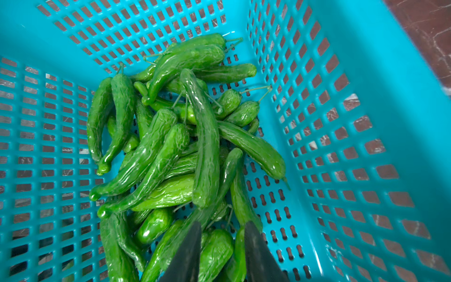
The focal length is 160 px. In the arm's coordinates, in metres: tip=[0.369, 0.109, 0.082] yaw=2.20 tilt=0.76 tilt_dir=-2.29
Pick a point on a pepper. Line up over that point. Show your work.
Pepper: at (102, 105)
Where the gripper would land: (234, 215)
Gap right in the image ≈ -0.157 m
Gap up in the image ≈ 0.111 m
Image right, in the arm's axes = (cos(yaw), sin(yaw)) = (cos(2.20), sin(2.20)) = (-0.589, 0.808)
Image up, in the arm's axes = (-sin(yaw), cos(yaw)) = (-0.808, -0.589)
Move = gap right × image right + gap up × image up = -0.157 × (-0.589, 0.808) + 0.111 × (-0.808, -0.589) = (0.003, -0.192) m
Target = tip + move = (0.369, 0.109) + (0.003, -0.192) = (0.372, -0.083) m
Distance to move = √(0.003² + (-0.192)²) = 0.192 m
Lined up already (within 0.02 m)? 0.192 ≥ 0.02, so no
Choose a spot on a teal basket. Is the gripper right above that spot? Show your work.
Teal basket: at (354, 115)
Where the gripper would land: (234, 215)
Gap right in the image ≈ 0.073 m
Gap up in the image ≈ 0.057 m
Image right, in the arm's axes = (cos(yaw), sin(yaw)) = (cos(2.20), sin(2.20)) = (-0.589, 0.808)
Image up, in the arm's axes = (-sin(yaw), cos(yaw)) = (-0.808, -0.589)
Move = gap right × image right + gap up × image up = 0.073 × (-0.589, 0.808) + 0.057 × (-0.808, -0.589) = (-0.089, 0.025) m
Target = tip + move = (0.369, 0.109) + (-0.089, 0.025) = (0.280, 0.134) m
Distance to move = √((-0.089)² + 0.025²) = 0.092 m
Lined up (within 0.02 m)? 0.092 ≥ 0.02, so no
